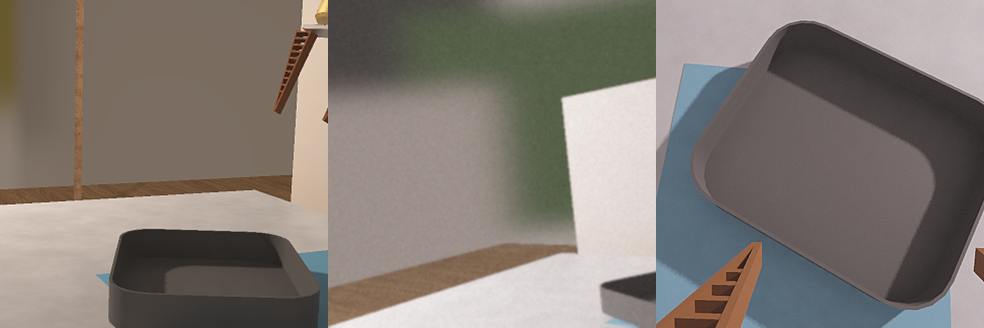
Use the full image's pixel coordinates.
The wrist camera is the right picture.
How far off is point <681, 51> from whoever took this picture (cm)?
approx. 39.7 centimetres
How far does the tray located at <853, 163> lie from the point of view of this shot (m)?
approx. 0.366 metres
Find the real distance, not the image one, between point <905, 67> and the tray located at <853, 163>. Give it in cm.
approx. 11.0 centimetres
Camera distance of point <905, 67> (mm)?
approx. 361 millimetres
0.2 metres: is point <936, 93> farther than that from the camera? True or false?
true
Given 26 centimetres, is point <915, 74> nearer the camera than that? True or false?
false
